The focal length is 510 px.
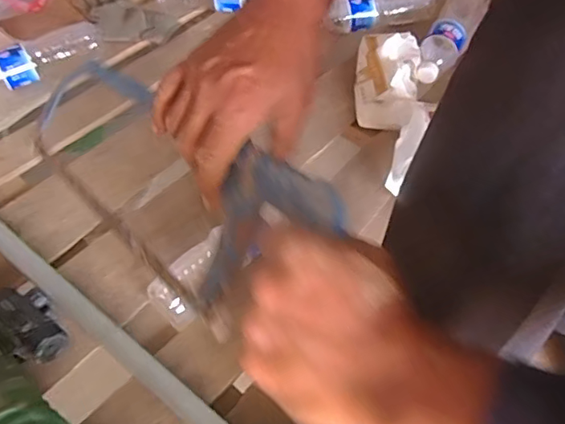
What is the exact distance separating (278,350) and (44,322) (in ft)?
1.357

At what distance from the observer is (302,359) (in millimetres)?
261

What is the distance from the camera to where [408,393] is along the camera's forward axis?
0.781 feet

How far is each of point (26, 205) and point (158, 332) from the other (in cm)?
28.8

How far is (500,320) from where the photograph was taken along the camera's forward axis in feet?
0.936

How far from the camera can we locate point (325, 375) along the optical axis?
10.16 inches

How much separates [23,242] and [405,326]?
1.870ft

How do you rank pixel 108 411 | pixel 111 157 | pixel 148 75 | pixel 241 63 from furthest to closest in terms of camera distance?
pixel 148 75
pixel 111 157
pixel 108 411
pixel 241 63

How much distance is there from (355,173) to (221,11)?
473mm

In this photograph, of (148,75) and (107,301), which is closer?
(107,301)

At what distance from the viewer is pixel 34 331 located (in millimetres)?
571

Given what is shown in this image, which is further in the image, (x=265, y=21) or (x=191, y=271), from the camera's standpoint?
(x=191, y=271)

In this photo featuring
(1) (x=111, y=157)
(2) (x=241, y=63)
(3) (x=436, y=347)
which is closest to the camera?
(3) (x=436, y=347)

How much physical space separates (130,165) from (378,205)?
14.54 inches

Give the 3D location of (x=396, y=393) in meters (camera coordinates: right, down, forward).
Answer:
(0.054, 0.086, 0.241)

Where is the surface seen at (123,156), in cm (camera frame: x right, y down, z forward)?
(-24.0, -8.3, 78.2)

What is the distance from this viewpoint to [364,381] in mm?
250

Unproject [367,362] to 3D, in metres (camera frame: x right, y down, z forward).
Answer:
(0.041, 0.074, 0.250)

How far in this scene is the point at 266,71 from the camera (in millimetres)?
344

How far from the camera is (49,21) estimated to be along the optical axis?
101.6 cm

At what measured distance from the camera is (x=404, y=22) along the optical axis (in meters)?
0.948

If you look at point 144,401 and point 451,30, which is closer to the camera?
point 144,401

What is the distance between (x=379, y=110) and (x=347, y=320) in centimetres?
58.3
